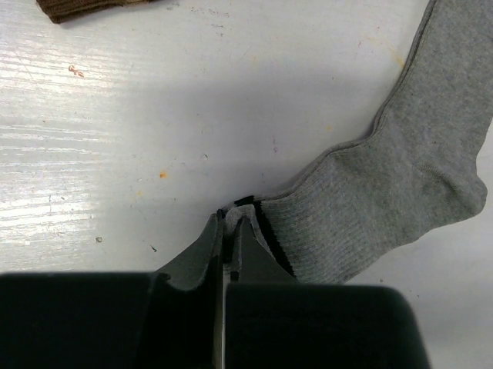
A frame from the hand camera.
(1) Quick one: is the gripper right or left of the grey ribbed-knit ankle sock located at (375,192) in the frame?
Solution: left
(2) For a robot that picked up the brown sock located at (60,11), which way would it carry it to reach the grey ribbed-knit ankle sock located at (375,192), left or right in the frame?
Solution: right
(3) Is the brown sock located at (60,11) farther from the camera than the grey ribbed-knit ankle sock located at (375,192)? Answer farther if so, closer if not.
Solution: closer
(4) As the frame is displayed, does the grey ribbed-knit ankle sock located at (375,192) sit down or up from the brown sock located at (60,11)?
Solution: down
